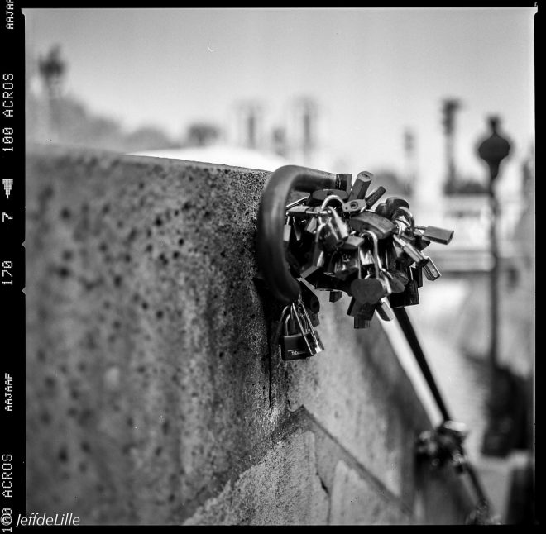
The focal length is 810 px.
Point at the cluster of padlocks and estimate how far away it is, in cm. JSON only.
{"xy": [352, 259], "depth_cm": 93.2}
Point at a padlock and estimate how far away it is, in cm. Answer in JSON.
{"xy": [307, 328], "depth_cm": 97.8}
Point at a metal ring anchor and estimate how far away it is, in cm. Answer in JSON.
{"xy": [276, 225], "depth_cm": 86.8}
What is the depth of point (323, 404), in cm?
115.1
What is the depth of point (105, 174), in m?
0.81
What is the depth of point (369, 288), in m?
0.91
